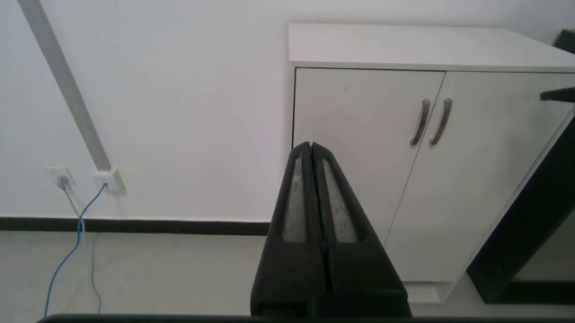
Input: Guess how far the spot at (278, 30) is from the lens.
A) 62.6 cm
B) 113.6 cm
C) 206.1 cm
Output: A
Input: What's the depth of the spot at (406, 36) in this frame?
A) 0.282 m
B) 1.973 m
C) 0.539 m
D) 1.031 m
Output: C
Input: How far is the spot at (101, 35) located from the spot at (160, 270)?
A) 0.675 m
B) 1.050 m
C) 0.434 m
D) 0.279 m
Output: A
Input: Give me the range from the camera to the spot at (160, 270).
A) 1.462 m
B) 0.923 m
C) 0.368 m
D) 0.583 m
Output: B
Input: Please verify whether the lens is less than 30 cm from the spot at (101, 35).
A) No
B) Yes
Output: A
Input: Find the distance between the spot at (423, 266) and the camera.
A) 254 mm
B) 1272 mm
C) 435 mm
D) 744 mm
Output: D
